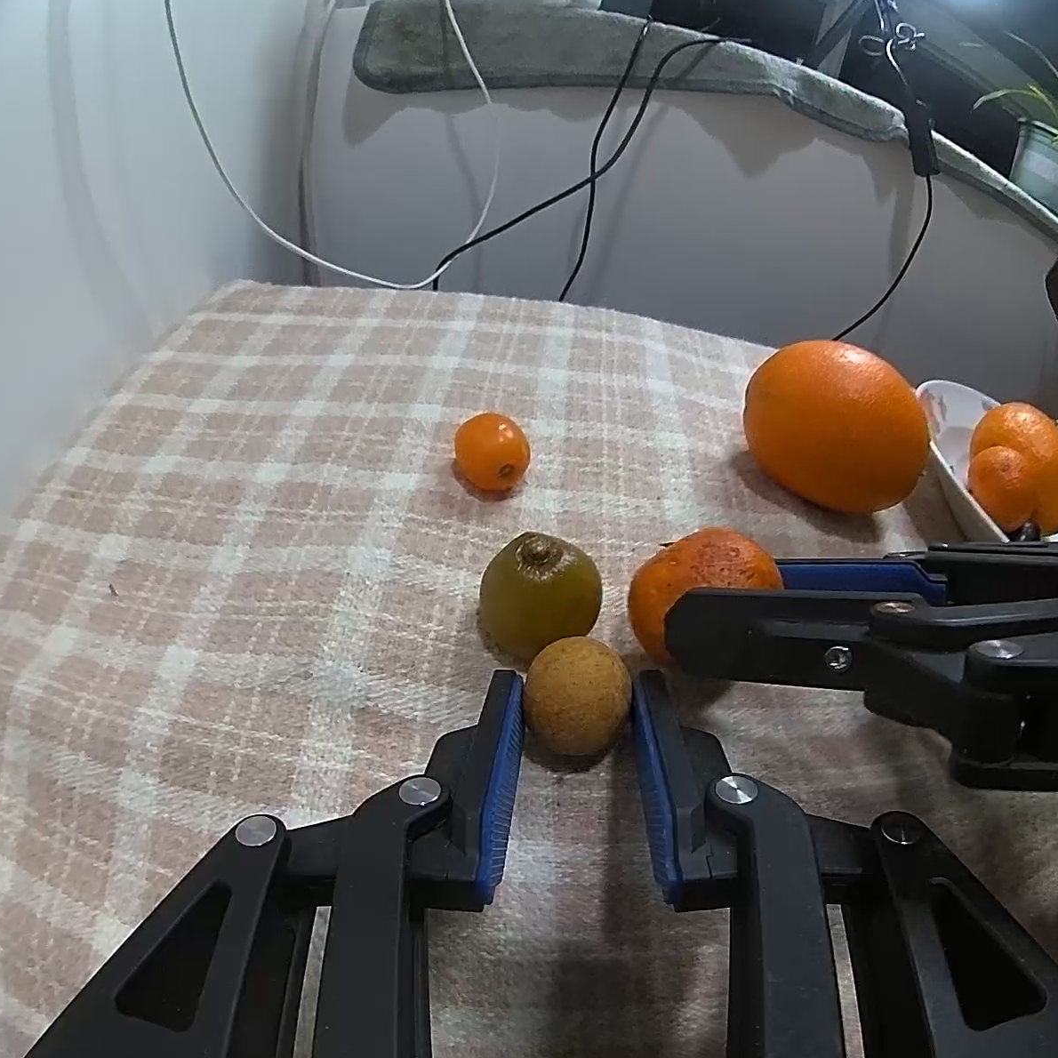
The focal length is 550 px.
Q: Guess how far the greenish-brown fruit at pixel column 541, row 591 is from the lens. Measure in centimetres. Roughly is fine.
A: 13 cm
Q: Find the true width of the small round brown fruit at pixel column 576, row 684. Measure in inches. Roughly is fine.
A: 1 in
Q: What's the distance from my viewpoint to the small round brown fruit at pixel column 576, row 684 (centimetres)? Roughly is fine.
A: 11 cm
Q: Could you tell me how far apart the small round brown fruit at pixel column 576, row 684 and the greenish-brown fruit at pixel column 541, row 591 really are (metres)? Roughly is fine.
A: 0.03 m
